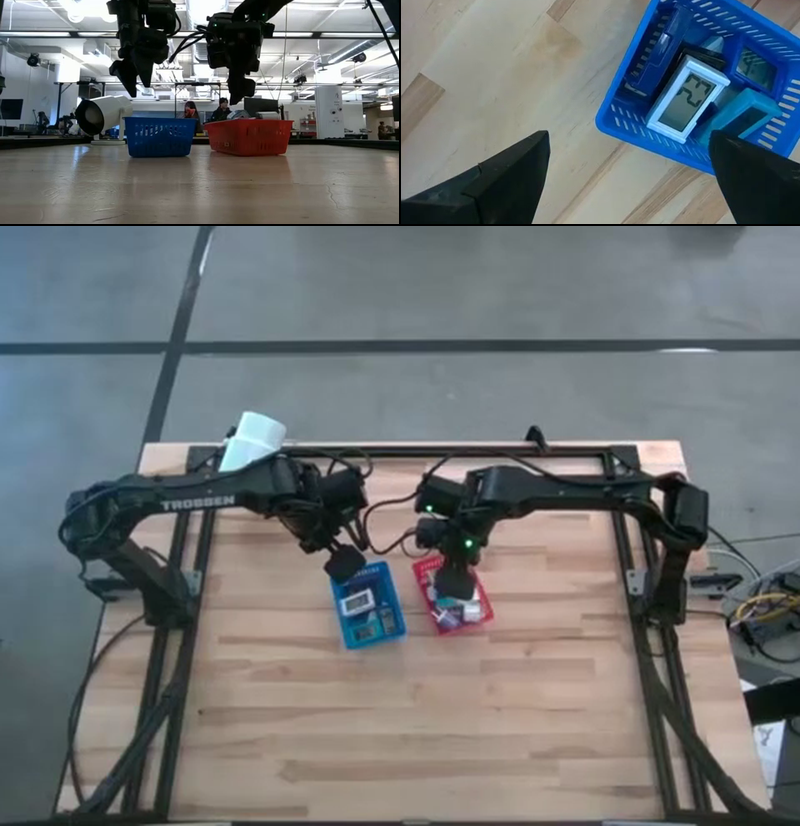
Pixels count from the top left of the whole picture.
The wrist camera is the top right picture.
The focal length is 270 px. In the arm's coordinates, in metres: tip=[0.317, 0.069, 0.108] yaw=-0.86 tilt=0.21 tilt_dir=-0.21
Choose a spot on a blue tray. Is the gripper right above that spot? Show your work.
Blue tray: pixel (624, 121)
Where the gripper would land: (605, 101)
Error right in the image ~ 0.018 m
Error up in the image ~ -0.022 m
Image right, in the arm's axes = (cos(yaw), sin(yaw)) = (cos(-0.86), sin(-0.86)) = (0.652, -0.758)
Image up, in the arm's axes = (-sin(yaw), cos(yaw)) = (0.758, 0.652)
Move = error right * image right + error up * image up = 0.018 * (0.652, -0.758) + (-0.022) * (0.758, 0.652) = (-0.005, -0.028) m
Target = tip + move = (0.317, 0.069) + (-0.005, -0.028) = (0.312, 0.041) m
Length of the move = sqrt((-0.005)**2 + (-0.028)**2) = 0.028 m
Lined up (within 0.02 m)? 0.028 >= 0.02, so no
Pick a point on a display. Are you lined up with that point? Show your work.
Display: pixel (690, 98)
Where the gripper would land: (605, 101)
Error right in the image ~ 0.068 m
Error up in the image ~ -0.006 m
Image right, in the arm's axes = (cos(yaw), sin(yaw)) = (cos(-0.86), sin(-0.86)) = (0.652, -0.758)
Image up, in the arm's axes = (-sin(yaw), cos(yaw)) = (0.758, 0.652)
Move = error right * image right + error up * image up = 0.068 * (0.652, -0.758) + (-0.006) * (0.758, 0.652) = (0.040, -0.055) m
Target = tip + move = (0.317, 0.069) + (0.040, -0.055) = (0.357, 0.014) m
Length of the move = sqrt(0.040**2 + (-0.055)**2) = 0.068 m
Lined up (within 0.02 m)? 0.068 >= 0.02, so no
